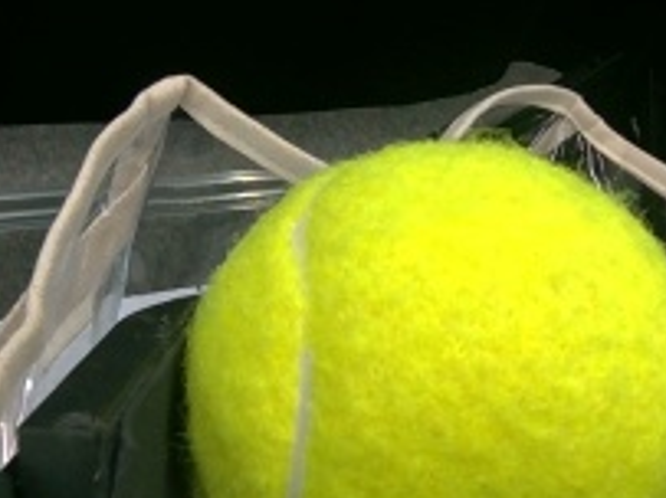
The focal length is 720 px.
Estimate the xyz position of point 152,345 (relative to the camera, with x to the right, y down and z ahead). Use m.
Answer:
(-0.020, 0.011, 0.082)

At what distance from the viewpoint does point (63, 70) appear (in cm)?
126.9

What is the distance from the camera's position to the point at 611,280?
0.196 ft

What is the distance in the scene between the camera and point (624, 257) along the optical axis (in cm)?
6.2

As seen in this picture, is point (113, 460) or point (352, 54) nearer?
point (113, 460)

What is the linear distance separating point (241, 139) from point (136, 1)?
3.585 ft

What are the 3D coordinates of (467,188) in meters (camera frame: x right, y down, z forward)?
(0.012, -0.005, 0.064)

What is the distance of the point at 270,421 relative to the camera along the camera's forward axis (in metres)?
0.06

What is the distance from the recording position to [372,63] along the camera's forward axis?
1379 mm

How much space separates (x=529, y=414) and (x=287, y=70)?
134.7cm

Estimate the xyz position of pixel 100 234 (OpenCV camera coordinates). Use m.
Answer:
(-0.068, -0.004, 0.214)

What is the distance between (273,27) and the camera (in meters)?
1.28

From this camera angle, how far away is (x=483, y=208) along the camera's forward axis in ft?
0.20

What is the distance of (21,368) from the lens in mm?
125

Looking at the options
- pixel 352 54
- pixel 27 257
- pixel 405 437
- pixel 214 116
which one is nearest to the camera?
pixel 405 437

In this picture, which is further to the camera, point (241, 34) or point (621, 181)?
point (241, 34)

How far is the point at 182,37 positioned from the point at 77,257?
113.2cm

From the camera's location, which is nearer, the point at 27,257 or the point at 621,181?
the point at 621,181

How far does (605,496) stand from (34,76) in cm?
135.9

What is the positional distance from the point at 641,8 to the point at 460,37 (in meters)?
0.33

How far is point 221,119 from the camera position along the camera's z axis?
21.3 centimetres

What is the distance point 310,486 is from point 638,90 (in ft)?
4.88

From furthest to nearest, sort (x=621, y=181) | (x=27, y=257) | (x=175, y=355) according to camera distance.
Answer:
(x=27, y=257), (x=621, y=181), (x=175, y=355)
